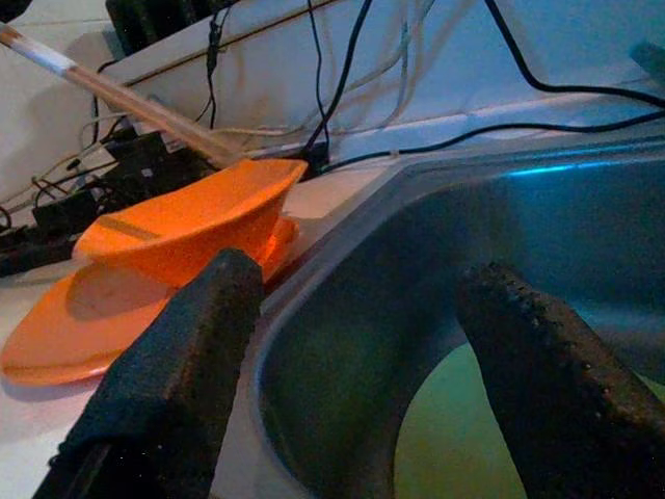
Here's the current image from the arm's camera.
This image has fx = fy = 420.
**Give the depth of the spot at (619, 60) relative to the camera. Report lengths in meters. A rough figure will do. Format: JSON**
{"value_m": 0.38}

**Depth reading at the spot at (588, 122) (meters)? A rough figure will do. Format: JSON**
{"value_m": 0.41}

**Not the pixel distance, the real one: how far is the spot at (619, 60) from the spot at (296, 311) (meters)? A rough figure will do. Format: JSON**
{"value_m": 0.37}

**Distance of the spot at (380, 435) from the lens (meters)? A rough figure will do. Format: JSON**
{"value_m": 0.34}

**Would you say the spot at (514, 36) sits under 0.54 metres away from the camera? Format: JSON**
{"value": true}

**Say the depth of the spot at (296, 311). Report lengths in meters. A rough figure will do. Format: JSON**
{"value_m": 0.28}

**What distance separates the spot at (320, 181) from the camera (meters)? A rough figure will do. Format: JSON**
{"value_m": 0.53}

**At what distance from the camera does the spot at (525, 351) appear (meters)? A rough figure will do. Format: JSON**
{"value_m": 0.08}

